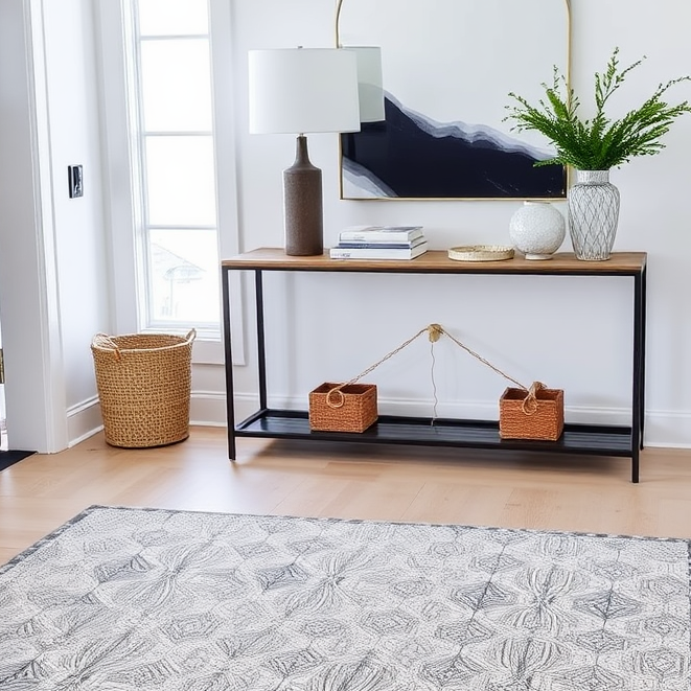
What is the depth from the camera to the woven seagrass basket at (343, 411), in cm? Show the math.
Opposite edges: (308, 407), (377, 407)
Physical span across the view: about 25.5 cm
Span in pixels = 377 - 308 = 69 px
Focal length: about 1340 px
Distance = focal length * physical span / span in pixels = 1340 * 25.5 / 69 = 495.2 cm
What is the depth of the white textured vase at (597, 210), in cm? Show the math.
Opposite edges: (594, 170), (594, 260)
Physical span across the view: about 31.0 cm
Span in pixels = 260 - 170 = 90 px
Distance = focal length * physical span / span in pixels = 1340 * 31.0 / 90 = 461.6 cm
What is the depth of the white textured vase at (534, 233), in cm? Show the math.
Opposite edges: (537, 200), (537, 259)
Physical span across the view: about 20.8 cm
Span in pixels = 259 - 200 = 59 px
Distance = focal length * physical span / span in pixels = 1340 * 20.8 / 59 = 472.4 cm
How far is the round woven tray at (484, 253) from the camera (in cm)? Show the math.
Opposite edges: (447, 253), (514, 253)
Physical span across the view: about 23.7 cm
Span in pixels = 514 - 447 = 67 px
Distance = focal length * physical span / span in pixels = 1340 * 23.7 / 67 = 474.0 cm
